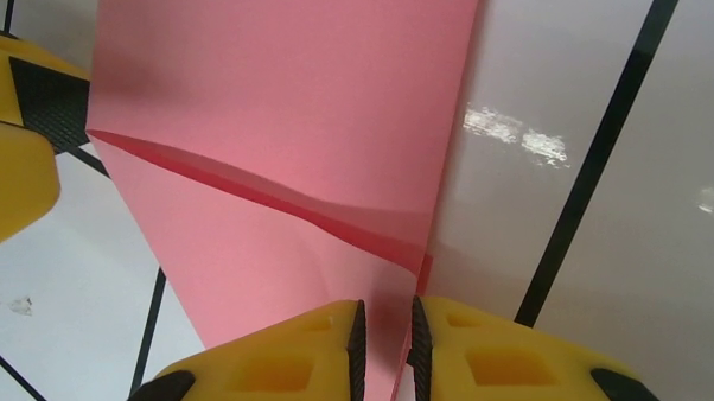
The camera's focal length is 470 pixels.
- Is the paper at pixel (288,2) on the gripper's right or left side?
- left
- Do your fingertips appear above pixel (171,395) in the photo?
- yes
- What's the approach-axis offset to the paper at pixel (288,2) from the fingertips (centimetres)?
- 5.3 cm
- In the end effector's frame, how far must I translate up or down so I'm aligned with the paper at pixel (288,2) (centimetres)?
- up by 5.3 cm
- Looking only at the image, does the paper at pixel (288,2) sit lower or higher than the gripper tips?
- higher
